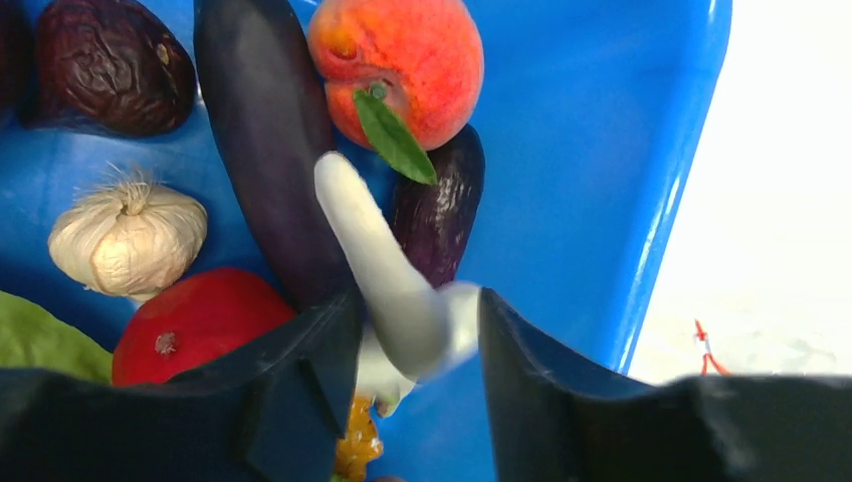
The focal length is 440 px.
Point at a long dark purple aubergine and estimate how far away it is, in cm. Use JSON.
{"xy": [261, 151], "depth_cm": 16.2}
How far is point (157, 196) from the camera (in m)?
0.162
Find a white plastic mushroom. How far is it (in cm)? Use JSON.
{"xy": [377, 251], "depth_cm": 14.4}
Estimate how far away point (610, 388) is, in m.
0.066
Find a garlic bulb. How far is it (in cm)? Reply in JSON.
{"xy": [126, 236], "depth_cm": 15.3}
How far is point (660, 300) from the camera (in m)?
0.368
